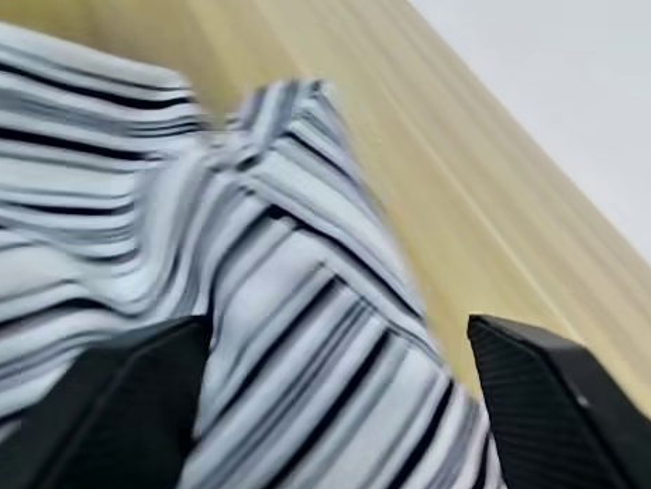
range to the spot at pixel column 137, row 385 ... 6.3 cm
the spot at pixel column 505, row 330 depth ... 8.6 cm
depth at the spot at pixel column 162, row 341 ... 7.2 cm
depth to the spot at pixel column 647, row 446 ... 5.6 cm
the spot at pixel column 145, row 341 z-depth ... 7.0 cm
depth of the spot at pixel column 609, row 475 ... 5.5 cm
